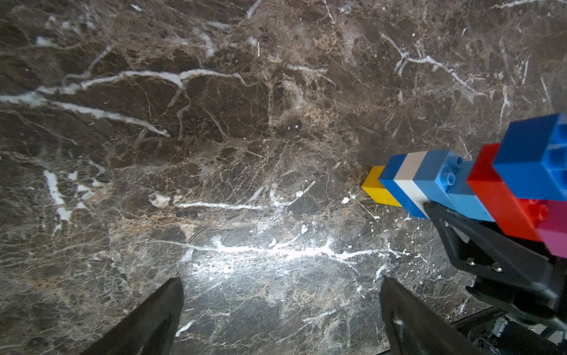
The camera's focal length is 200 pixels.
**Looking at this frame, how far are the fingertips from the joined blue brick at x=436, y=175?**
14.8cm.

**gripper has to go left to reach the blue lego brick at x=396, y=159?**
No.

**What's the approach-axis offset to the blue lego brick at x=396, y=159 from the fingertips?**
12.8cm.

**In the tool frame, what's the up-or-down component of the offset to the blue lego brick at x=396, y=159 from the tool axis?**
Up 1.2cm.

